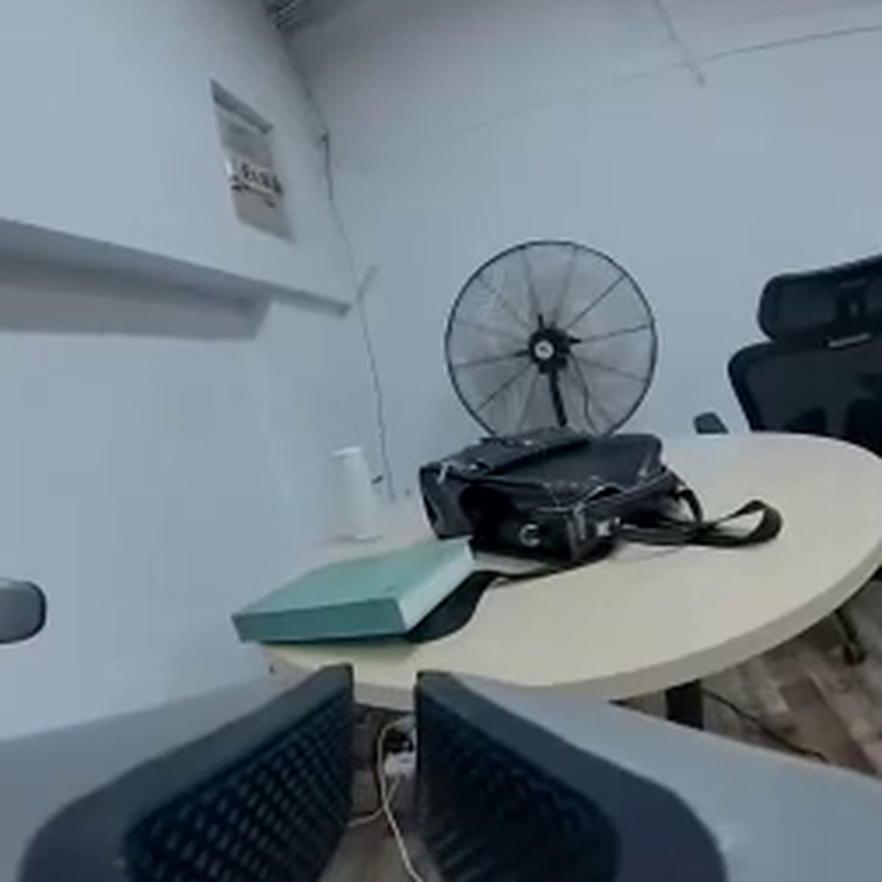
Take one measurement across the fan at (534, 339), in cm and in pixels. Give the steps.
Real size ≈ 76.1 cm
Edge pixels: (446, 339), (652, 339)
Size in pixels = 652 − 446 = 206 px
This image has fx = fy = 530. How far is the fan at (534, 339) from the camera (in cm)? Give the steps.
Depth = focal length × real size ÷ size in pixels = 530 × 76.1 ÷ 206 = 195.8 cm
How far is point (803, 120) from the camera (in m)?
1.700
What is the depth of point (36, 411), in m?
0.980
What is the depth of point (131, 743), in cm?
6.9
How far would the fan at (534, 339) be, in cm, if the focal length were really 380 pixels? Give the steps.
Depth = focal length × real size ÷ size in pixels = 380 × 76.1 ÷ 206 = 140.4 cm
